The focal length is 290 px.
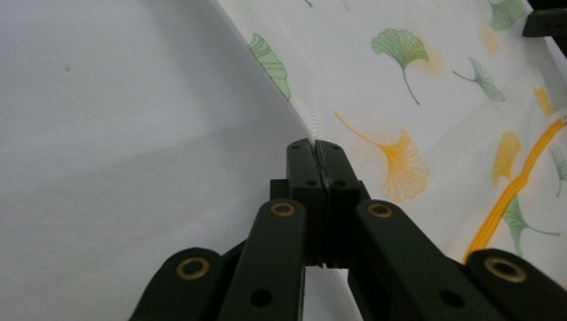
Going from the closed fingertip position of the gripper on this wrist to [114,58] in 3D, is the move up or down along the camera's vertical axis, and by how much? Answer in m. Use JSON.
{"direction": "up", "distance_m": 0.044}

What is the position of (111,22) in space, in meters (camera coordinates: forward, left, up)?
(0.119, 0.071, 0.057)

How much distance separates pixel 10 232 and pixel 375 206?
109 mm

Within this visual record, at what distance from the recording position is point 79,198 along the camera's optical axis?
98mm

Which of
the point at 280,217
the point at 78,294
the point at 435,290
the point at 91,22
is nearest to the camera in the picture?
the point at 435,290

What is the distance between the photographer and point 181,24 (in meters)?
0.134

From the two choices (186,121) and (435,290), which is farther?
(186,121)

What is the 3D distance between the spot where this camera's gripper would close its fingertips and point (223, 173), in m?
0.038

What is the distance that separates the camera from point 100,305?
9.4 centimetres

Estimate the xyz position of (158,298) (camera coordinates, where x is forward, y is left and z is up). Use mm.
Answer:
(50, 22, -24)

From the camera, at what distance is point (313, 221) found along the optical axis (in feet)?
0.275

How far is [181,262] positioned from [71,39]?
0.346 ft

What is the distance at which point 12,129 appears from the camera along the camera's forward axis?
95 mm

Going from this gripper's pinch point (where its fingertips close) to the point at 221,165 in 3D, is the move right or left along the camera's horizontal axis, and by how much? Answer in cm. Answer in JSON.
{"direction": "left", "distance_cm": 3.7}

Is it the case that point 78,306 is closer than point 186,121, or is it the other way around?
point 78,306

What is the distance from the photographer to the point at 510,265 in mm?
56

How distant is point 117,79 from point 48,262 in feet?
0.228

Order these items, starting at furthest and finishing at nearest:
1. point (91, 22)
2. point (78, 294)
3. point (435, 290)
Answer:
point (91, 22)
point (78, 294)
point (435, 290)

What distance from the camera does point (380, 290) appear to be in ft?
0.212

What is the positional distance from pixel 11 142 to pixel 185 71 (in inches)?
2.64

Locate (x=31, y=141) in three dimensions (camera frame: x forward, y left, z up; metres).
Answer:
(0.097, 0.085, 0.007)

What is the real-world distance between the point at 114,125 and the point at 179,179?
3.2 centimetres

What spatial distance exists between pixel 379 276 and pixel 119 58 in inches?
4.86

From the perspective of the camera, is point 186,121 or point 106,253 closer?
point 106,253

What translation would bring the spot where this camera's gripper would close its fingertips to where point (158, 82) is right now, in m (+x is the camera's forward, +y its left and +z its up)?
(0.012, 0.063, 0.035)

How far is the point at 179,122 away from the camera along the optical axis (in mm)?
123

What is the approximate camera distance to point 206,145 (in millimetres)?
126
